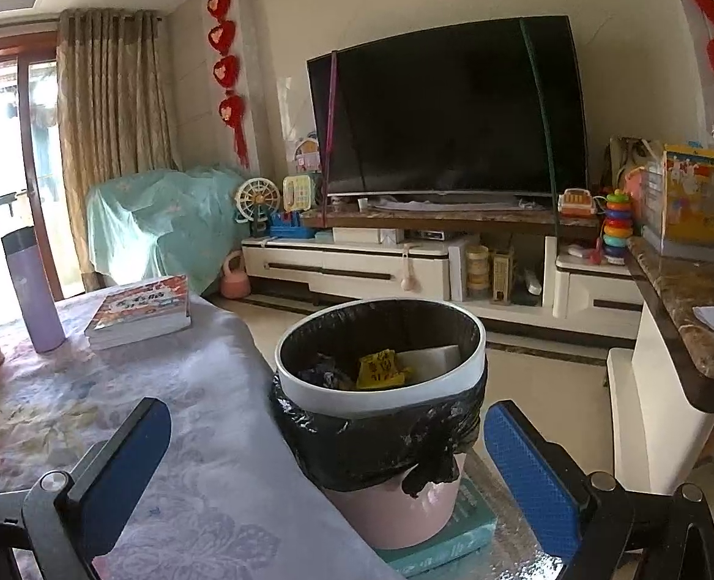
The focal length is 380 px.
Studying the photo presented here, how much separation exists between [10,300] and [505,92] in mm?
3674

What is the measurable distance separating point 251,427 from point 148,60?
110.21 inches

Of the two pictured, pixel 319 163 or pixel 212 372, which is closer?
pixel 212 372

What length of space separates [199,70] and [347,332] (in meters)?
2.451

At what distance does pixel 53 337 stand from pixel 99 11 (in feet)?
8.384

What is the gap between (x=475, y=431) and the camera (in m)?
0.286

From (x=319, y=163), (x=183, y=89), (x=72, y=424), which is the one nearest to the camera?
(x=72, y=424)

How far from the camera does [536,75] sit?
1.039 meters

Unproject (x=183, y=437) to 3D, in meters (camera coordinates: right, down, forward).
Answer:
(-0.130, 0.112, 0.249)

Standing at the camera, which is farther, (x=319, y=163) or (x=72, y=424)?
(x=319, y=163)

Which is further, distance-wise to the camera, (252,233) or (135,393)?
(252,233)

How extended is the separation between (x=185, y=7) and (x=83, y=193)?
1.506m

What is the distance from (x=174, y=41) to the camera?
2.069 meters

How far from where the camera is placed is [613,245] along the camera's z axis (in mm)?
992

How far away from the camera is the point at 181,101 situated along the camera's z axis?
88.00 inches

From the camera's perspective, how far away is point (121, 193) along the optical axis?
5.974ft

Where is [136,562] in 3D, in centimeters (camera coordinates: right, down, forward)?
(-11.9, 15.4, 14.2)

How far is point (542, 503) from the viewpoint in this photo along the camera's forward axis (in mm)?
70

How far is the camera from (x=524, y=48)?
1.033 m

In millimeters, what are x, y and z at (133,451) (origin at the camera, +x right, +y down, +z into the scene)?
(-55, 41, 76)

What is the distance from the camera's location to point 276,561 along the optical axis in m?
0.153

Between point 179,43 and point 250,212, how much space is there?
1.559 m

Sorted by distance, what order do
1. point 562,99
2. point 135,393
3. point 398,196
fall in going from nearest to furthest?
point 135,393 < point 562,99 < point 398,196
